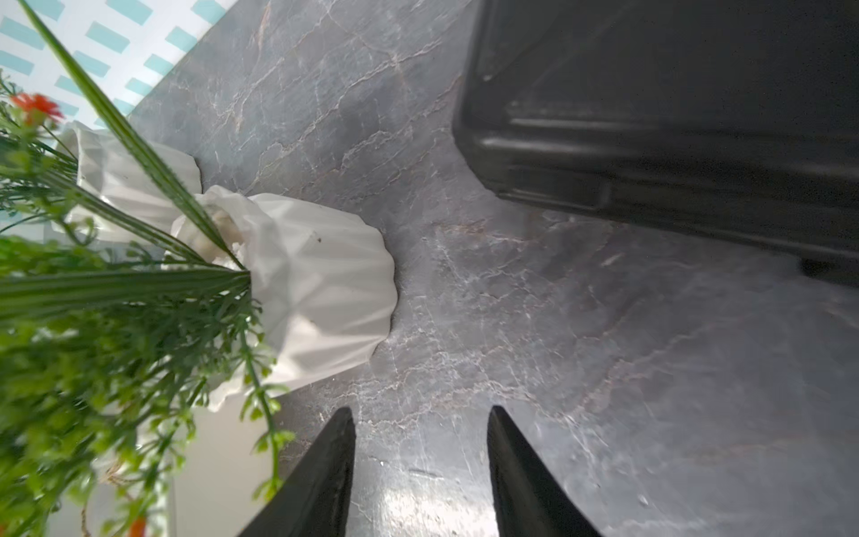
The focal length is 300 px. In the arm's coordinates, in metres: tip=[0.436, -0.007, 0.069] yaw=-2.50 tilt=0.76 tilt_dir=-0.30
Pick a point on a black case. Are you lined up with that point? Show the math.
Black case: at (675, 114)
Going straight down, the gripper lands at: (481, 388)
Gap right in the image: about 0.066 m
Gap up in the image: about 0.075 m
Image right, in the arm's axes = (cos(yaw), sin(yaw)) = (cos(-2.50), sin(-2.50)) = (-0.801, -0.598)
Image up, in the arm's axes = (-sin(yaw), cos(yaw)) = (0.598, -0.801)
Move = gap right * image right + gap up * image up = 0.066 * (-0.801, -0.598) + 0.075 * (0.598, -0.801) = (-0.008, -0.100) m
Goal = tip + move = (0.436, -0.007) + (-0.008, -0.100) = (0.428, -0.107) m
Distance to move = sqrt((-0.008)^2 + (-0.100)^2) = 0.100 m
Lined up (within 0.02 m)? 0.100 >= 0.02, so no
